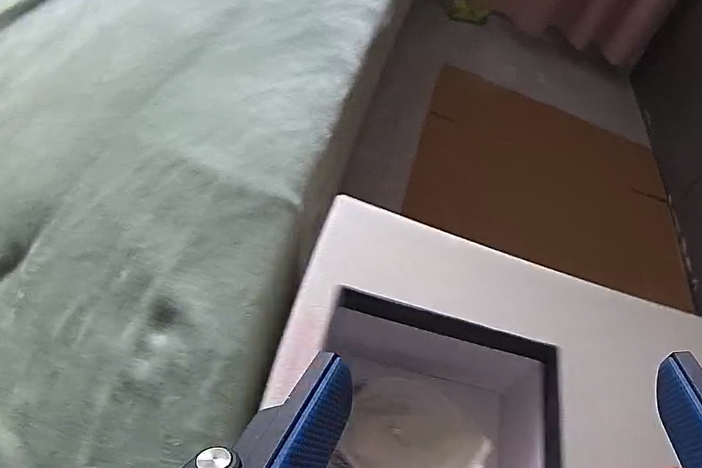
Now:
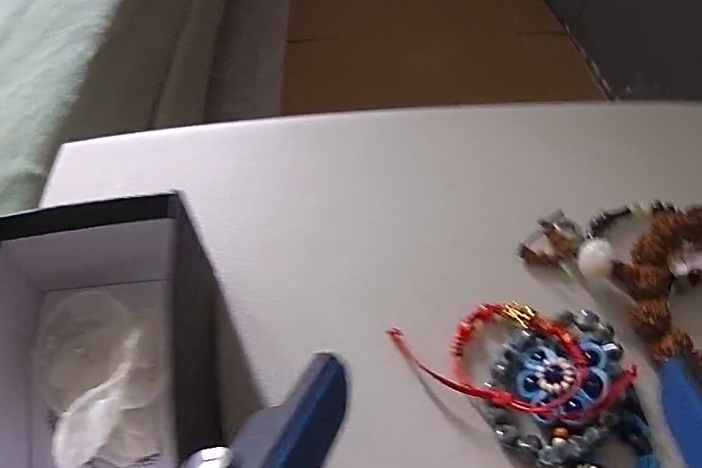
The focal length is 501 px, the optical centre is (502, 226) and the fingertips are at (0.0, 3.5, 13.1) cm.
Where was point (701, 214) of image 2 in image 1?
out of view
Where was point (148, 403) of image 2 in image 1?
out of view
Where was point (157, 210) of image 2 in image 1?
[531, 355]
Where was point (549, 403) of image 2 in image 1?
out of view
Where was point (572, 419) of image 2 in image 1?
out of view
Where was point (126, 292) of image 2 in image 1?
[450, 391]
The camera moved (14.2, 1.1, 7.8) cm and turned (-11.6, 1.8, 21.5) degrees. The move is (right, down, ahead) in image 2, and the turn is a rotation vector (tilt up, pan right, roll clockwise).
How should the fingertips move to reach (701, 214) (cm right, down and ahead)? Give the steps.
Same point in image 1: out of view, so can't triangulate
Depth by eye ≈ 24.0 cm
Right of the camera ≈ 10.1 cm
Down from the camera ≈ -0.6 cm
Offset = (right, down, depth) - fingertips = (10.1, -0.6, 24.0) - (0.0, 3.5, 13.1) = (10.1, -4.1, 10.9) cm
Between the fingers? no
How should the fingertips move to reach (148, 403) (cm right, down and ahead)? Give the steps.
Same point in image 1: out of view, so can't triangulate
Depth by eye ≈ 13.7 cm
Right of the camera ≈ -12.6 cm
Down from the camera ≈ 6.3 cm
Offset = (right, down, depth) - fingertips = (-12.6, 6.3, 13.7) - (0.0, 3.5, 13.1) = (-12.6, 2.8, 0.6) cm
Between the fingers? no
